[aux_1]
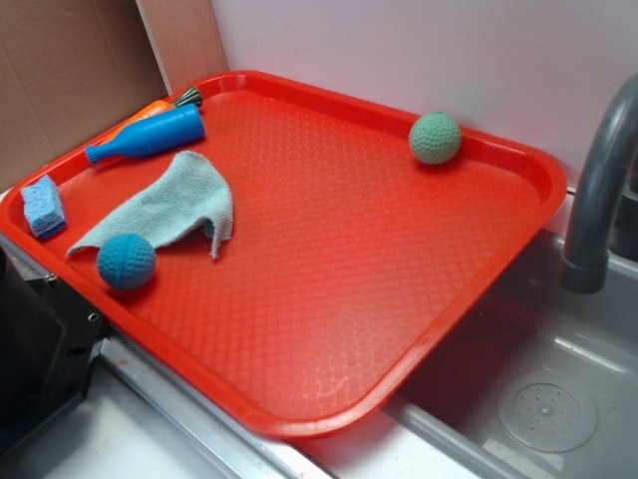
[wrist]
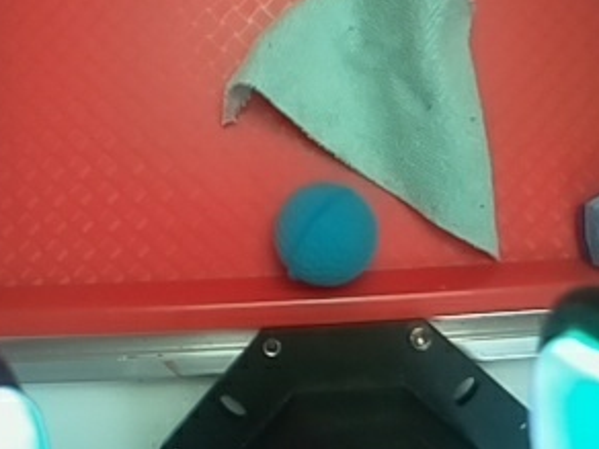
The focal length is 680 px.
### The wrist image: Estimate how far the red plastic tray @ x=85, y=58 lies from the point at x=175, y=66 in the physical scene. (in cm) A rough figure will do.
4

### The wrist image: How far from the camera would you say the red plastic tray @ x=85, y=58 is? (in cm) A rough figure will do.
28

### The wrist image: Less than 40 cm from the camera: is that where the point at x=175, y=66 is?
Yes.

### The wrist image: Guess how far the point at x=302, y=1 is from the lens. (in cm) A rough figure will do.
27

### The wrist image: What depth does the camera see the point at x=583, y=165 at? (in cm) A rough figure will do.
29

